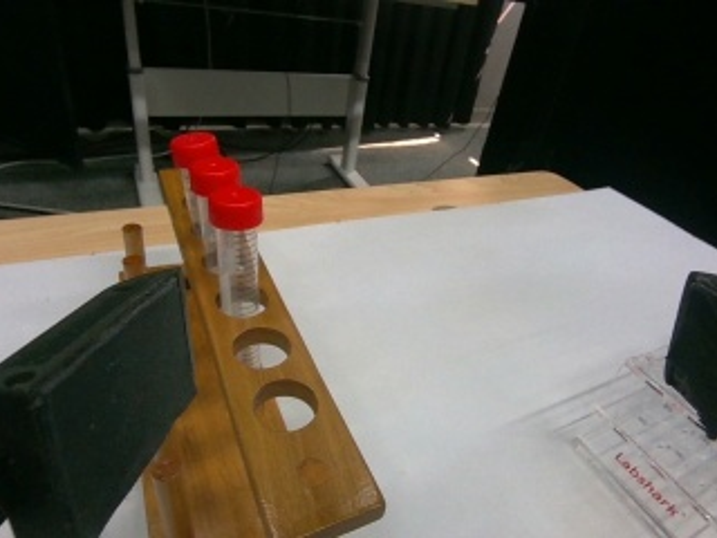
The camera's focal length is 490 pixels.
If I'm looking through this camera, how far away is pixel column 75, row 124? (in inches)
Around 56.1 in.

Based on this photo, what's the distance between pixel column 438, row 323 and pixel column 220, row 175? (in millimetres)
Around 203 mm.

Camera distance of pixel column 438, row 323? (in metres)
Around 0.354 m.

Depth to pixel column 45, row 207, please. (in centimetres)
Around 152.1 cm.

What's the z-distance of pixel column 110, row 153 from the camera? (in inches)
Around 73.3 in.

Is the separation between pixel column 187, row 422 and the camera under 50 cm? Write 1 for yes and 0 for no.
1

